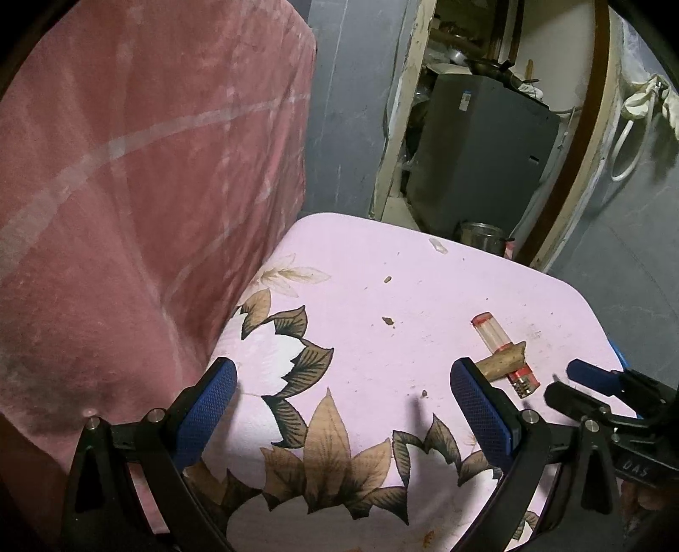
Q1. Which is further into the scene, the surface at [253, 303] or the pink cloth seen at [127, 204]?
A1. The surface at [253, 303]

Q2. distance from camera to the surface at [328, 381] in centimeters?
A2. About 14.0 centimeters

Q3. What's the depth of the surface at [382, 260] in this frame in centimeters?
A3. About 23.6 centimeters

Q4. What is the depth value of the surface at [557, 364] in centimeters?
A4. About 17.5 centimeters

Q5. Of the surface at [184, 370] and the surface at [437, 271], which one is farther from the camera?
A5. The surface at [437, 271]

